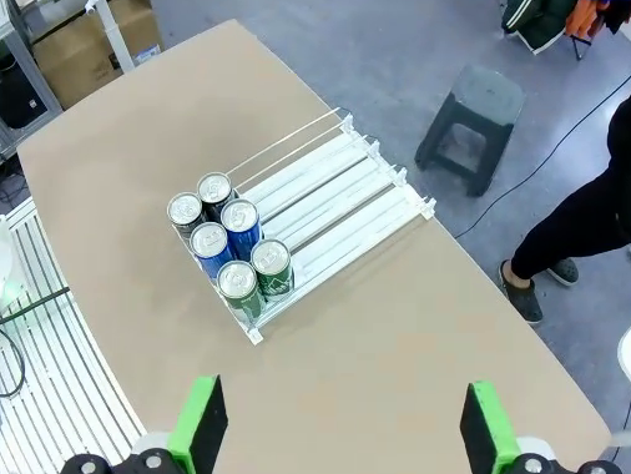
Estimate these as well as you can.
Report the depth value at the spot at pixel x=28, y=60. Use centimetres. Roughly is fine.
148 centimetres
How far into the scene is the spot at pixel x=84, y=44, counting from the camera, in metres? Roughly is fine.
1.69 metres
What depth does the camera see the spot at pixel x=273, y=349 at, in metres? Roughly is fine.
0.67 metres
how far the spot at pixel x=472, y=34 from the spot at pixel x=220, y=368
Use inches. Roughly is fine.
91 inches
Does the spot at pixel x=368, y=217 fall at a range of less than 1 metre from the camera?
yes
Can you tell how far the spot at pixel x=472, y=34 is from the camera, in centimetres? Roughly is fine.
224 centimetres
